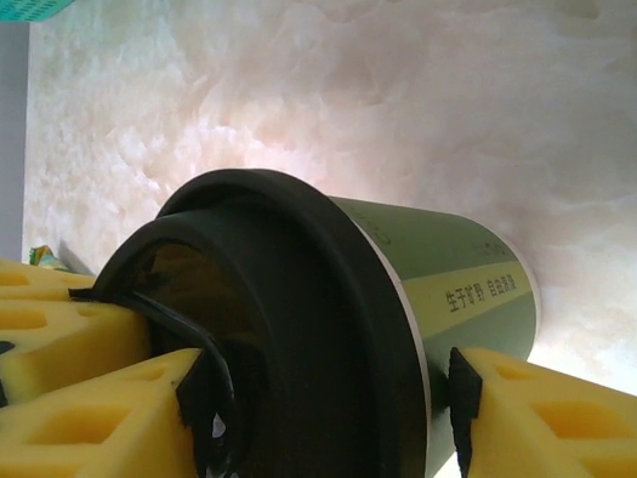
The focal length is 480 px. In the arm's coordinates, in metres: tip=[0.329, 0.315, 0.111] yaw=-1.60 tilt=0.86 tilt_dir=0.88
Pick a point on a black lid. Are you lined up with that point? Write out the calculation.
Black lid: pixel (250, 259)
Going straight down, the gripper lands at: (333, 372)
Gap right in the image ~ -0.002 m
Gap up in the image ~ 0.024 m
Image right, in the arm's axes = (cos(yaw), sin(yaw)) = (cos(-1.60), sin(-1.60)) = (-0.029, -1.000)
Image up, in the arm's axes = (-sin(yaw), cos(yaw)) = (1.000, -0.029)
Move = gap right * image right + gap up * image up = -0.002 * (-0.029, -1.000) + 0.024 * (1.000, -0.029) = (0.024, 0.001) m
New position = tip + move = (0.329, 0.315) + (0.024, 0.001) = (0.353, 0.316) m
Distance to move = sqrt(0.024**2 + 0.001**2) = 0.024 m
Lined up (within 0.02 m)? 0.024 >= 0.02, so no
